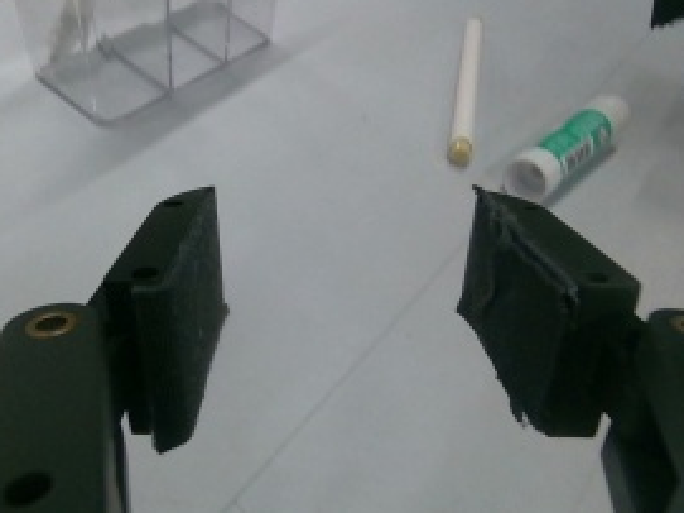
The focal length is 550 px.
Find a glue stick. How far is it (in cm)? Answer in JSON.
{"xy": [541, 168], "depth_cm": 26.2}
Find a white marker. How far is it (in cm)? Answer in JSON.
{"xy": [473, 31], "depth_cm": 35.7}
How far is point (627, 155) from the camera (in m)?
0.323
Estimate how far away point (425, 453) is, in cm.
19.6
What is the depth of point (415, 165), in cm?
28.7
